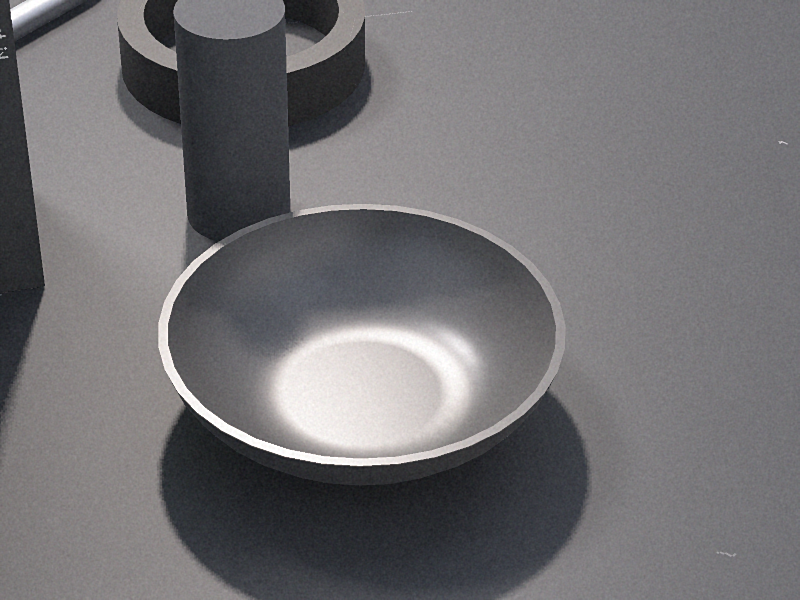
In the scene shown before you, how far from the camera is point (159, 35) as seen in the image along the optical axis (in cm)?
82.8

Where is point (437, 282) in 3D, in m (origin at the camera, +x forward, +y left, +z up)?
(0.688, -0.013, 0.006)

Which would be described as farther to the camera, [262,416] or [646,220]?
[646,220]

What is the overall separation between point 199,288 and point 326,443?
0.224 ft

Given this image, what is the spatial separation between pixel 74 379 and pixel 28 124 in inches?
5.91

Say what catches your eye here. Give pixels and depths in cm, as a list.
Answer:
- cylinder (233, 112): 69.2 cm

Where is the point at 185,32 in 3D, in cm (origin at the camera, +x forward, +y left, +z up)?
(67.9, 7.1, 8.8)

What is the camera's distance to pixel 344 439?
2.110 ft

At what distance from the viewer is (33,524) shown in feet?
2.029

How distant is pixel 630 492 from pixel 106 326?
0.186m

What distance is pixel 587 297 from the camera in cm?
70.5

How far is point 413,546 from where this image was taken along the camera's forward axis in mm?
613

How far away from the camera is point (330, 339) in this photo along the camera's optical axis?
68.0 cm

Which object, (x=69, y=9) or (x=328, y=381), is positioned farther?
(x=69, y=9)

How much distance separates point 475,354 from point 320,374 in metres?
0.051

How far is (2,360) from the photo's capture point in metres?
0.677

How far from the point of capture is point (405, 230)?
69.1cm

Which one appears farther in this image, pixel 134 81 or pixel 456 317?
pixel 134 81
